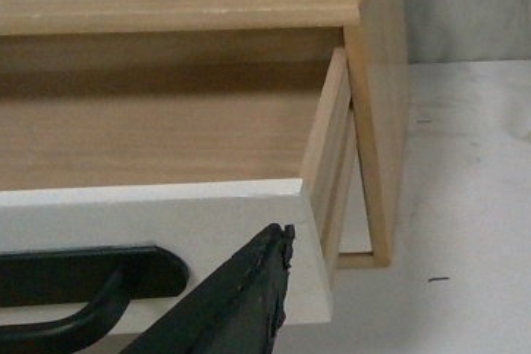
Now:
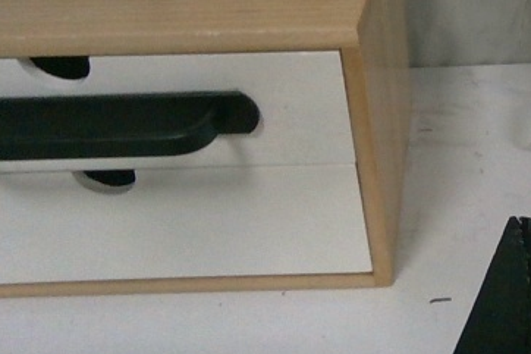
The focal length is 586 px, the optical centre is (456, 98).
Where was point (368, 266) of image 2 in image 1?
[368, 247]
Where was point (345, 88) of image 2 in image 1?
[346, 66]
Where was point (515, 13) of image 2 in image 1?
[511, 10]
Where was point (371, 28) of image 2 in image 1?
[372, 10]
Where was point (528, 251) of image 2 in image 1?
on the gripper
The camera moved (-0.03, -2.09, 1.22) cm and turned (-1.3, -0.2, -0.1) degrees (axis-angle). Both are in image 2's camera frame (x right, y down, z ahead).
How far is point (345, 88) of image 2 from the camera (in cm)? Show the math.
Match in image 1: (346, 66)
Lens distortion: small
With the camera's turn undone = (346, 66) rotated by (1.3, 0.2, 0.1) degrees = (348, 52)
Shift in y = 52 - 88 = -36 px
Pixels from centre = 52 - 98 = -46 px
Depth = (focal length * move down - pixels from centre * move ahead) / shift = (586 * (-2.09) - (-46) * 1.22) / (-36) = (-1224.74 - (-56.12)) / (-36) = -1168.62 / (-36) = 32.5 cm
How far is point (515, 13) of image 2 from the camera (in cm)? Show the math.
Match in image 1: (511, 10)
Lens distortion: small
With the camera's turn undone = (511, 10) rotated by (1.3, 0.2, 0.1) degrees = (513, -4)
Shift in y = -4 - 13 = -17 px
Pixels from centre = -4 - 98 = -102 px
Depth = (focal length * move down - pixels from centre * move ahead) / shift = (586 * (-2.09) - (-102) * 1.22) / (-17) = (-1224.74 - (-124.44)) / (-17) = -1100.3 / (-17) = 64.7 cm
